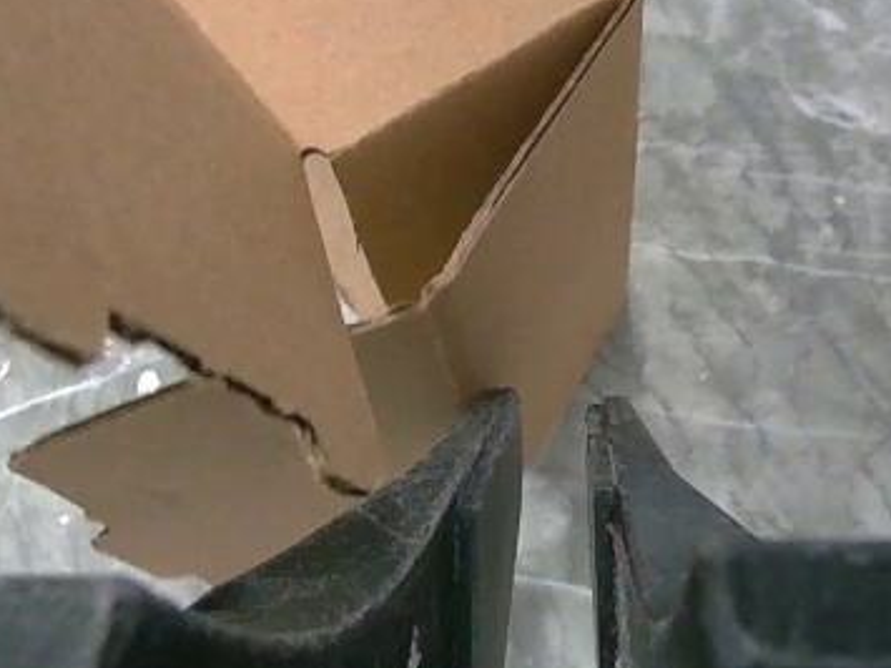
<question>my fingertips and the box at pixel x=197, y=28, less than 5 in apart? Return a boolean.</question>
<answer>True</answer>
